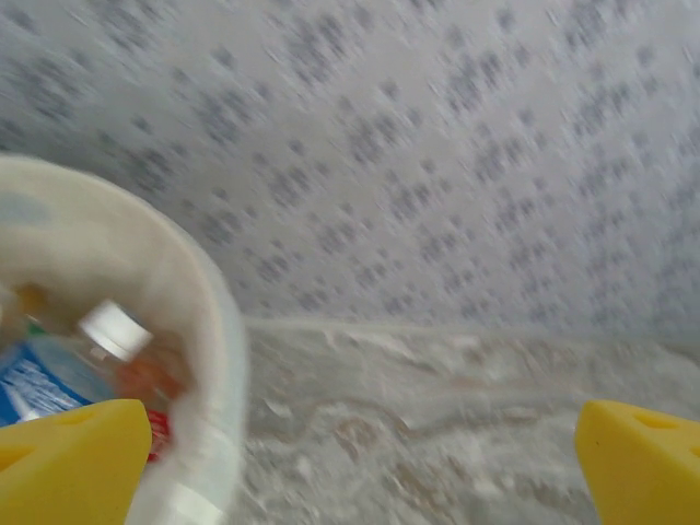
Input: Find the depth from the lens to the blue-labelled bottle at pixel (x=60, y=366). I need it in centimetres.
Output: Approximately 22.5 centimetres.
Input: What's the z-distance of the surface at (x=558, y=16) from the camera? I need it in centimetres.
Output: I'd estimate 27.8 centimetres.
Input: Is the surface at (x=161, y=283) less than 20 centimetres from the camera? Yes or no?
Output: No
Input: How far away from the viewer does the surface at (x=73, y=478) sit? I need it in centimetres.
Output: It's about 7.1 centimetres away.
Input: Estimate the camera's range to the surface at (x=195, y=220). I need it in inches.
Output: Looks like 16.1 inches.
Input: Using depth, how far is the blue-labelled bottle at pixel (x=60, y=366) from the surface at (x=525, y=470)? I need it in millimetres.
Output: That's roughly 517 millimetres.
